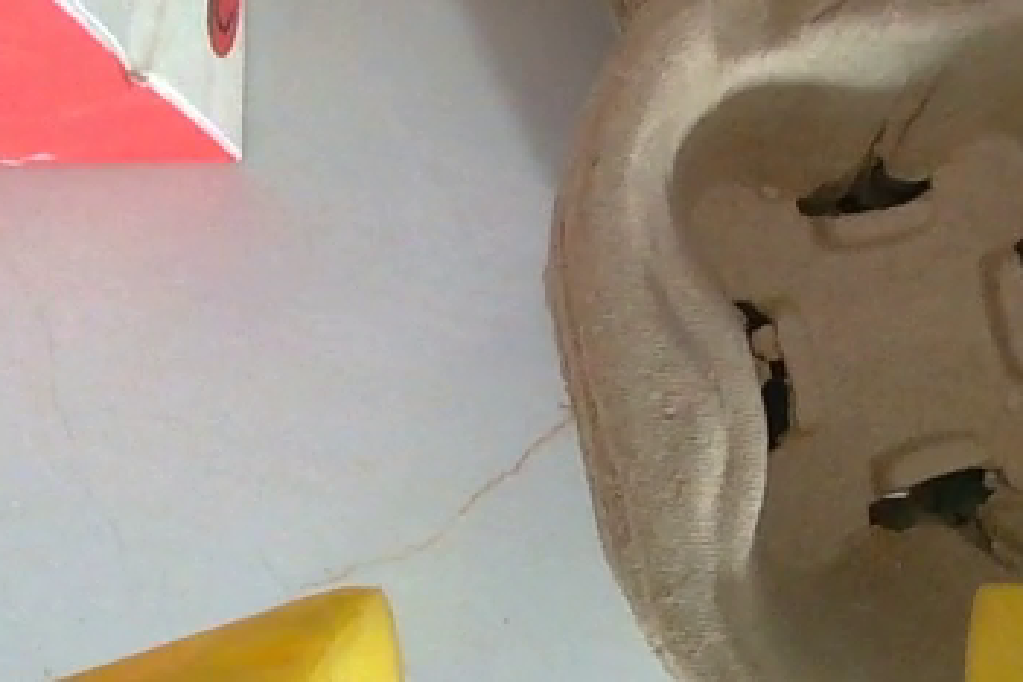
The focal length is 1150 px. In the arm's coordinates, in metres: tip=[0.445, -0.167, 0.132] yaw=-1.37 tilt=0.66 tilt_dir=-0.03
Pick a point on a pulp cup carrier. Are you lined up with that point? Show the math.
Pulp cup carrier: pixel (954, 281)
Where the gripper would land if lowered straight down: (617, 582)
Gap right in the picture ≈ 0.058 m
Gap up in the picture ≈ 0.041 m
Picture right, in the arm's axes = (cos(yaw), sin(yaw)) = (cos(-1.37), sin(-1.37)) = (0.199, -0.980)
Picture up, in the arm's axes = (-sin(yaw), cos(yaw)) = (0.980, 0.199)
Move = gap right · picture right + gap up · picture up = 0.058 · (0.199, -0.980) + 0.041 · (0.980, 0.199) = (0.052, -0.049) m
New position = tip + move = (0.445, -0.167) + (0.052, -0.049) = (0.497, -0.216) m
Distance to move = √(0.052² + (-0.049)²) = 0.071 m
Lined up (within 0.02 m)? 0.071 ≥ 0.02, so no
